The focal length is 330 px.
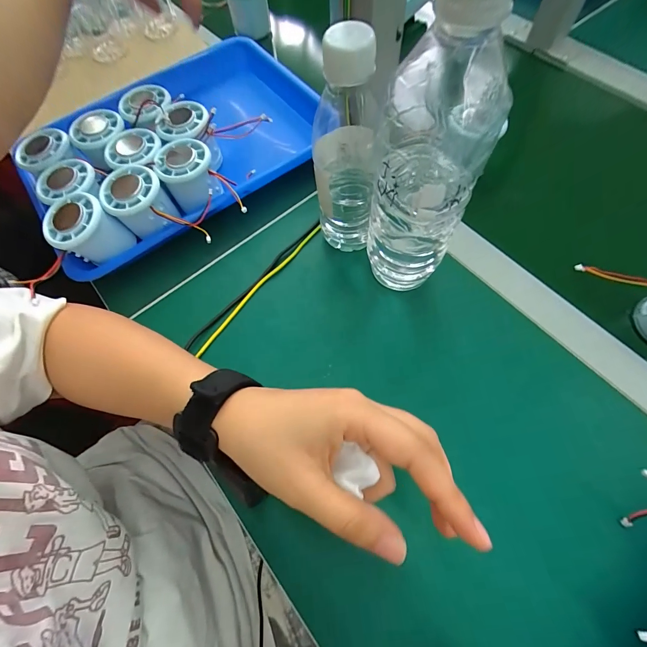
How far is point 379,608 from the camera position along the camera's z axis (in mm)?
245

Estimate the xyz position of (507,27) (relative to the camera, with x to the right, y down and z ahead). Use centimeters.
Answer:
(24.7, -39.8, 44.9)

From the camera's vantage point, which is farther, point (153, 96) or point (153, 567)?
point (153, 96)

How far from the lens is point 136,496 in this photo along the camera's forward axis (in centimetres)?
35.0

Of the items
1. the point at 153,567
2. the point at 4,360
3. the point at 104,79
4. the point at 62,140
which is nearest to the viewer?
the point at 4,360

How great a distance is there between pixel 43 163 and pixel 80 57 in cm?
32.6

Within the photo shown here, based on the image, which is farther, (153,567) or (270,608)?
(270,608)

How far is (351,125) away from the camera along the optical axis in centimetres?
27.3

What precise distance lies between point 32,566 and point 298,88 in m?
0.516

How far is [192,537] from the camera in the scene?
0.346m

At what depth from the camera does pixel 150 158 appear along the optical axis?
0.332 meters

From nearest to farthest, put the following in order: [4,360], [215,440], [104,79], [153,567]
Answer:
1. [215,440]
2. [4,360]
3. [153,567]
4. [104,79]

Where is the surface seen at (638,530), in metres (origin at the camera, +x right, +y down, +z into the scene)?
(0.218, 0.143, 0.232)

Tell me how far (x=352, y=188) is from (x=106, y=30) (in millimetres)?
539

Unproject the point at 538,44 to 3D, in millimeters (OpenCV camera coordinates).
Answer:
(280, -365, 437)

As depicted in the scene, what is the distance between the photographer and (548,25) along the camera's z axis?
417 millimetres

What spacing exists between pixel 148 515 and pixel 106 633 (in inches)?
3.72

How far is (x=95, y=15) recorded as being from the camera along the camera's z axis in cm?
52.6

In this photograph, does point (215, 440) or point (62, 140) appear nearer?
point (215, 440)

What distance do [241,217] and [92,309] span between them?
0.170 meters

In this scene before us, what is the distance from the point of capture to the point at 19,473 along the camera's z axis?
21.3 cm

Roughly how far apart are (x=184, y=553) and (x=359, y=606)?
0.183 metres

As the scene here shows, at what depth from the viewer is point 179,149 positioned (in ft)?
1.078
